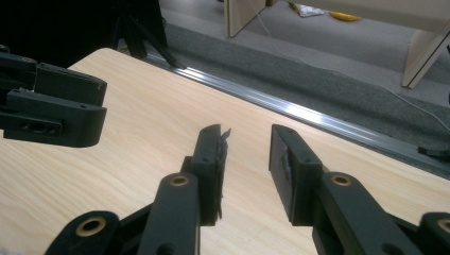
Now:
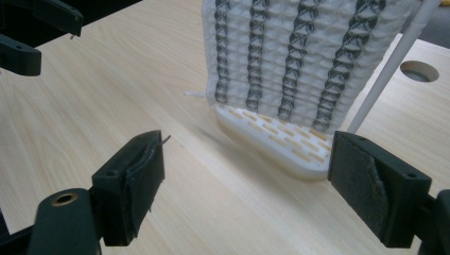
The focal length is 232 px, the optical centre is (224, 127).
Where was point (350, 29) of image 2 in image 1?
out of view
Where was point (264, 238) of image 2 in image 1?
out of view
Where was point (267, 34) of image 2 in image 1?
out of view
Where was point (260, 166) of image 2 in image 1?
out of view
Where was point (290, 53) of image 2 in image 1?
out of view
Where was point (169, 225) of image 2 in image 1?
out of view
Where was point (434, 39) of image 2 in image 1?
[348, 54]
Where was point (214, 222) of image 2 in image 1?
out of view
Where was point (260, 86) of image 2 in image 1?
out of view
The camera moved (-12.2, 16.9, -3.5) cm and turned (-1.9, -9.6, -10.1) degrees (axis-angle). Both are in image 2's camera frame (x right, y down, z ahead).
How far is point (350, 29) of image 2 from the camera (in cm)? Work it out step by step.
Match in image 1: out of view, so can't triangulate
Depth by eye ≈ 13.9 cm
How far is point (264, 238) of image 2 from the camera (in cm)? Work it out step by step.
Match in image 1: out of view, so can't triangulate
Depth by eye ≈ 21.8 cm
